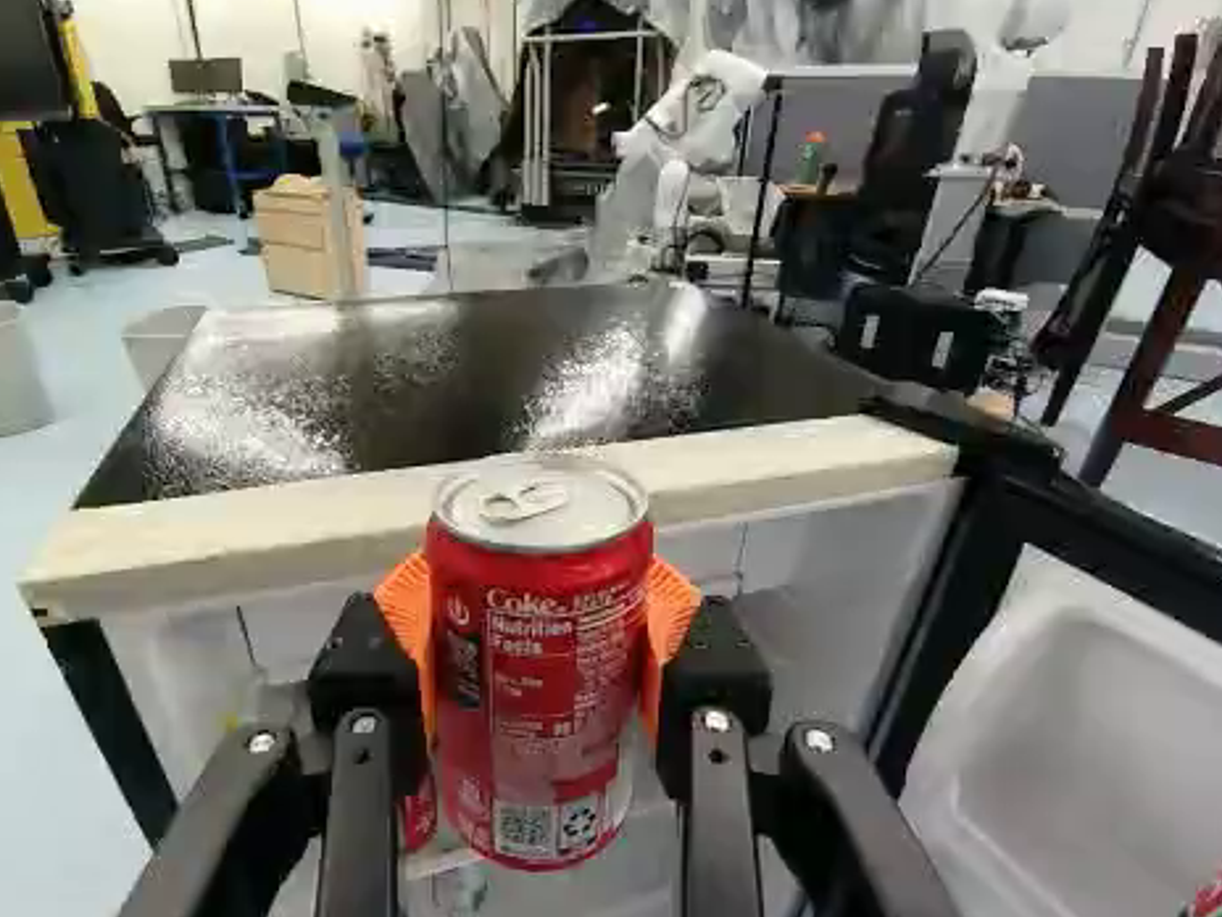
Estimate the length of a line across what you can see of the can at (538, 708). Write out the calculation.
True size ≈ 10.8 cm
Edges: (538, 457), (538, 868)
Size in pixels = 868 − 457 = 411 px
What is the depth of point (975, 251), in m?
1.718
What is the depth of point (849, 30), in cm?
342.7
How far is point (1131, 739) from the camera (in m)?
0.294
